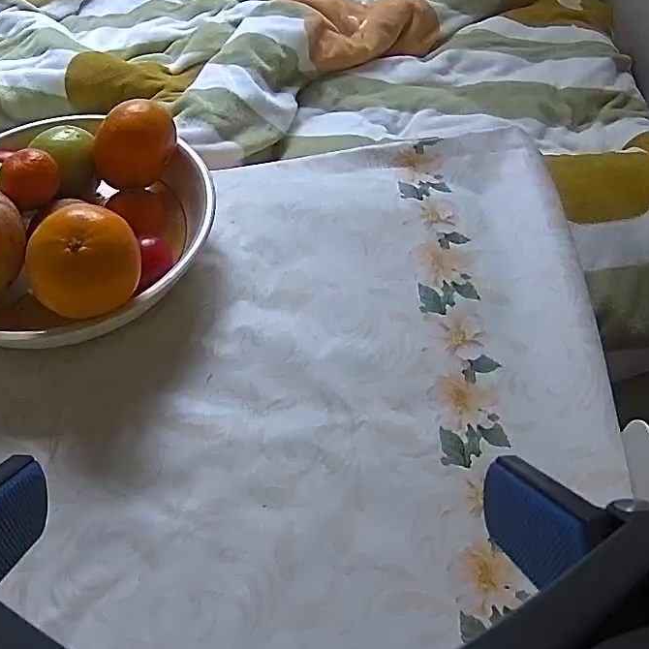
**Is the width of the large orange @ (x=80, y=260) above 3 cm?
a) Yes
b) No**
a

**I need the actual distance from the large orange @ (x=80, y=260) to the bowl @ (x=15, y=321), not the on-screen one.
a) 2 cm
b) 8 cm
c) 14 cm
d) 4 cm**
b

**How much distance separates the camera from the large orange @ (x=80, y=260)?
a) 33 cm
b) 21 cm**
a

